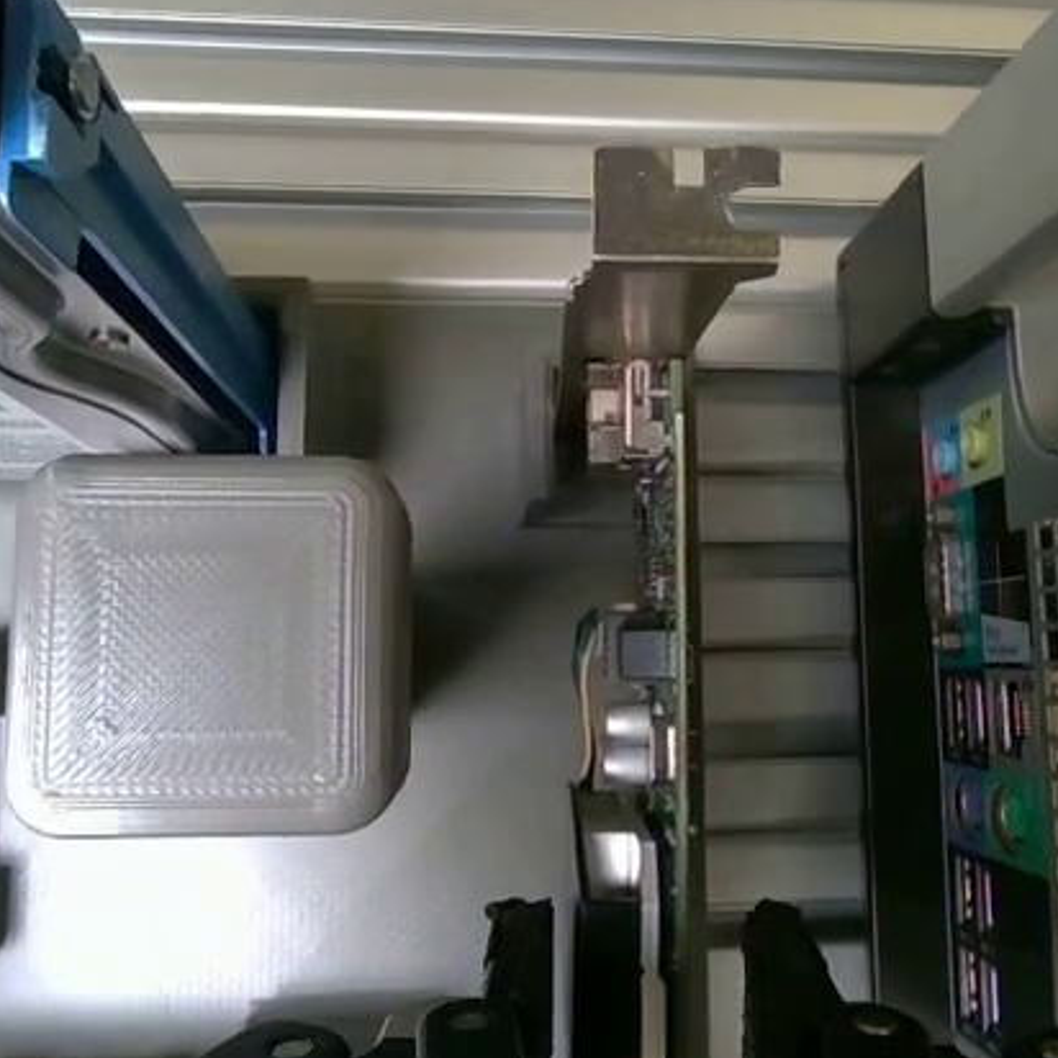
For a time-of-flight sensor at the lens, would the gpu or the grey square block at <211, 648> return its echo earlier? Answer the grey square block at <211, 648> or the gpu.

the grey square block

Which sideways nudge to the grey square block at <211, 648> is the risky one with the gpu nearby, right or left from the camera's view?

right

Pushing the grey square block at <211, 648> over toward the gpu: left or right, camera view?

right

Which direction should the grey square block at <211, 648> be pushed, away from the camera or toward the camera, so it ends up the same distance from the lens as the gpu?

away from the camera

